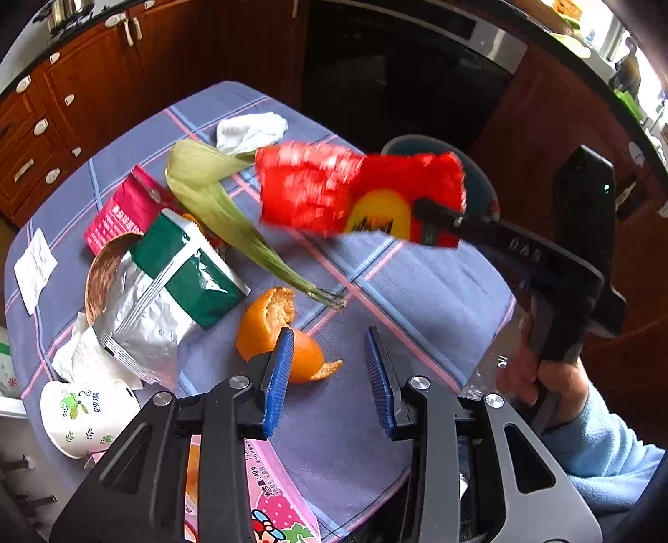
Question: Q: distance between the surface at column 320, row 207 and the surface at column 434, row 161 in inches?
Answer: approximately 4.0 in

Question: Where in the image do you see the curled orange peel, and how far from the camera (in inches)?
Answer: column 266, row 321, 6.9 in

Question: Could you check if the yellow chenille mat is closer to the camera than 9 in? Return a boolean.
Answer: not in this picture

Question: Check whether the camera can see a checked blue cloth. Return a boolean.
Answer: true

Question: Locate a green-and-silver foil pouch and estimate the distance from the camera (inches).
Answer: column 175, row 287, 6.7 in

